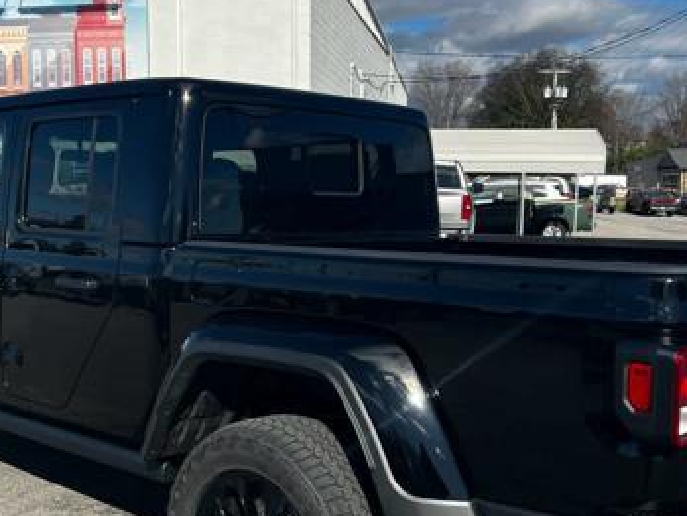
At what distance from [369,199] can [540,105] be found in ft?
252

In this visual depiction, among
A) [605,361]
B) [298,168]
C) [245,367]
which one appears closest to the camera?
[605,361]

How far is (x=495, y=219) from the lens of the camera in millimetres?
24753

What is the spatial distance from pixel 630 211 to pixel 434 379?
6255cm

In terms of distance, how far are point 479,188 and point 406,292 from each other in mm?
22874

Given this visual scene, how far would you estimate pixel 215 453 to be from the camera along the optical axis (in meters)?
2.99

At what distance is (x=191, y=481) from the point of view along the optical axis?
3069 millimetres

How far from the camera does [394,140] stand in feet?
14.8

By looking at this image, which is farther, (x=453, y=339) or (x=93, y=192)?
(x=93, y=192)

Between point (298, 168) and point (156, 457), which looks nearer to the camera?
point (156, 457)

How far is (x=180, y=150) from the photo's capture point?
3415 millimetres

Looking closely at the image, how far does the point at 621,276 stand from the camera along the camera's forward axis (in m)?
2.32

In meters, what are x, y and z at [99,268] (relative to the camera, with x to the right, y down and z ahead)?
(-0.89, 0.04, 3.50)

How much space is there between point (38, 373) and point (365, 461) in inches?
62.1

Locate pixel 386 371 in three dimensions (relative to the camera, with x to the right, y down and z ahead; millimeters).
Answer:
(120, 316, 2691)

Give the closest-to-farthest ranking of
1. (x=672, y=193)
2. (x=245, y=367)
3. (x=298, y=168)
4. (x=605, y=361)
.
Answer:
1. (x=605, y=361)
2. (x=245, y=367)
3. (x=298, y=168)
4. (x=672, y=193)

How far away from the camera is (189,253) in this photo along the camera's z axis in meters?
3.26

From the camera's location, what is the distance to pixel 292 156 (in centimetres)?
394

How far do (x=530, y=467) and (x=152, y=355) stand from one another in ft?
4.73

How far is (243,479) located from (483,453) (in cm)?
80

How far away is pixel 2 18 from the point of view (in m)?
24.2

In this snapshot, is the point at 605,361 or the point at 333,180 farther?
the point at 333,180

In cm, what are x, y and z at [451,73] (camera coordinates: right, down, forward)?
(826, -1407, 7540)
